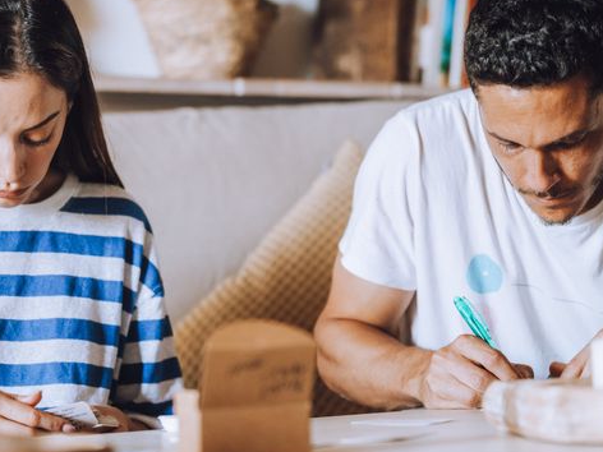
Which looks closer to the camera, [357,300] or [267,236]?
[357,300]

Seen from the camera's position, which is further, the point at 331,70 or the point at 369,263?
the point at 331,70

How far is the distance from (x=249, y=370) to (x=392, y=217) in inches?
33.9

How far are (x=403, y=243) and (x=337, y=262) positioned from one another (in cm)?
11

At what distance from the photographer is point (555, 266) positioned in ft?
5.22

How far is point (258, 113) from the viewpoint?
2.26 metres

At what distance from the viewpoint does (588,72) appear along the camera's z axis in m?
1.38

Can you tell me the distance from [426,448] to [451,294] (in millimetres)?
723

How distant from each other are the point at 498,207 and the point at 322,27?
1.13 meters

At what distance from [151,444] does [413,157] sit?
0.78m

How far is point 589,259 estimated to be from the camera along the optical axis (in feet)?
5.19

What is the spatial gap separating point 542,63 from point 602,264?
1.20 ft

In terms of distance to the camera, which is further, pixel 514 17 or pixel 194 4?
pixel 194 4

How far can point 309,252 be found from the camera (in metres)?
2.03

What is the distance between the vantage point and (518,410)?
931 mm

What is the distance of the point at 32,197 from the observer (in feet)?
4.95

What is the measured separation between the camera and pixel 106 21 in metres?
2.47

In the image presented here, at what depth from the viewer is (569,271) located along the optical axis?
1.59m

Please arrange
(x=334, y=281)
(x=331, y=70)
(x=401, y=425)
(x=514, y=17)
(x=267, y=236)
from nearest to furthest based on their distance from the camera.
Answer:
(x=401, y=425)
(x=514, y=17)
(x=334, y=281)
(x=267, y=236)
(x=331, y=70)

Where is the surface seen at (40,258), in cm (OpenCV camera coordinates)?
(-34, 4, 149)

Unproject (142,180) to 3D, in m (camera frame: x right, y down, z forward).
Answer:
(-0.29, -0.08, 2.06)

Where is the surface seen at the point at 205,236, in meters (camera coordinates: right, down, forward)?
(-0.17, 0.02, 2.05)

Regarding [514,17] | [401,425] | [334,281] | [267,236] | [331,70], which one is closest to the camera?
[401,425]
